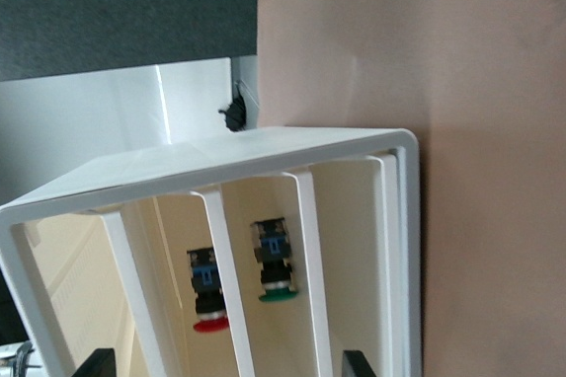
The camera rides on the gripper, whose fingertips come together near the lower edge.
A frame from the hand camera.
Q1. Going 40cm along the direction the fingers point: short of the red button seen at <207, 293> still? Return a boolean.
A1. False

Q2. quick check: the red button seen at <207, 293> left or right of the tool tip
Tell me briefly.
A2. It's left for the red button seen at <207, 293>.

